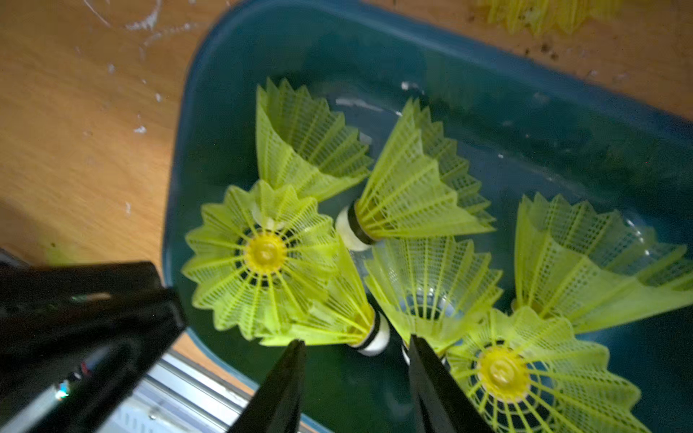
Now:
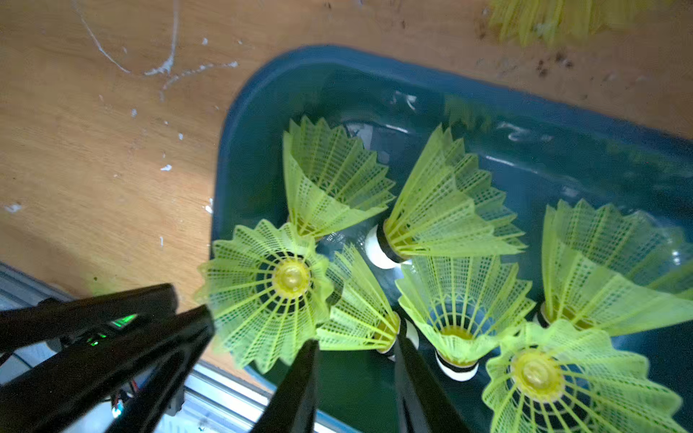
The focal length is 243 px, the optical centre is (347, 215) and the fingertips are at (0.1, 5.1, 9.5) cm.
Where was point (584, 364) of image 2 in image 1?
[548, 360]
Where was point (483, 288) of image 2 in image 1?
[456, 279]
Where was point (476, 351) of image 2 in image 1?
[442, 343]
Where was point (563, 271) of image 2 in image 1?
[533, 260]
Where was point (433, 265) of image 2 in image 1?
[407, 252]
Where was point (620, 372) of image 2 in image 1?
[583, 367]
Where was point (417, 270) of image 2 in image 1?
[390, 255]
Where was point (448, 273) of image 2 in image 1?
[422, 262]
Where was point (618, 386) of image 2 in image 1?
[581, 382]
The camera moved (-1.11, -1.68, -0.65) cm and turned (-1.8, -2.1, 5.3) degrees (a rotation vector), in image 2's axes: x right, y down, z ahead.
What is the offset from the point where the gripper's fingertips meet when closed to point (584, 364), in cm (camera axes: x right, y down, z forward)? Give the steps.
Match in image 1: (548, 360)
Lens distortion: small
Without the rotation = (548, 360) rotated by (1.8, 2.1, -5.3) degrees = (572, 335)
Disparity in y = 335 - 364 = -29 px
Pixels from centre = 335 - 215 = 120 px
Depth = (focal length * move down - pixels from centre * move ahead) / disparity = (243 * (-1.68) - 120 * (-0.65)) / (-29) = (-408.24 - (-78)) / (-29) = -330.24 / (-29) = 11.4 cm
Right of the camera ~ 11.1 cm
Down from the camera ~ 6.6 cm
Offset = (right, down, depth) - fingertips = (11.1, 6.6, 11.4) - (0.1, 5.1, 9.5) = (11.0, 1.5, 1.9) cm
Between the fingers? no
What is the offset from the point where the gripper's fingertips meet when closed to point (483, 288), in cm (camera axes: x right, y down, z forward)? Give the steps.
Match in image 1: (456, 279)
Lens distortion: small
Without the rotation = (456, 279) rotated by (1.8, 2.1, -5.3) degrees = (471, 261)
Disparity in y = 261 - 288 = -27 px
Pixels from centre = 261 - 215 = 46 px
Depth = (focal length * move down - pixels from centre * move ahead) / disparity = (243 * (-1.68) - 46 * (-0.65)) / (-27) = (-408.24 - (-29.9)) / (-27) = -378.34 / (-27) = 14.0 cm
Right of the camera ~ 7.8 cm
Down from the camera ~ 3.9 cm
Offset = (right, down, depth) - fingertips = (7.8, 3.9, 14.0) - (0.1, 5.1, 9.5) = (7.7, -1.2, 4.5) cm
Between the fingers? no
